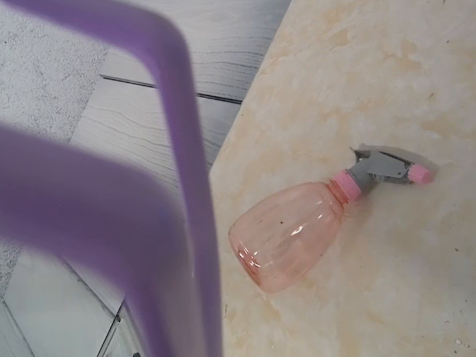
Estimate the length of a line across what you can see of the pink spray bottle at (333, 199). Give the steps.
Actual size: about 18.5 cm
Edge pixels: (243, 266), (397, 153)
Apparent size = sqrt((397 - 243)^2 + (266 - 153)^2) = 191 px
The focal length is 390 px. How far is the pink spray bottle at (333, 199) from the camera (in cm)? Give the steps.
Distance from the camera = focal length * actual size / apparent size = 390 * 18.5 / 191 = 37.8 cm
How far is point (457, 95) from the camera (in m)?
0.367
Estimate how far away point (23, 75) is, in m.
0.580
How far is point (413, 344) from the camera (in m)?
0.324
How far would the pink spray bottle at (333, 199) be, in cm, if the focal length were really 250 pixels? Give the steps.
Distance from the camera = focal length * actual size / apparent size = 250 * 18.5 / 191 = 24.2 cm
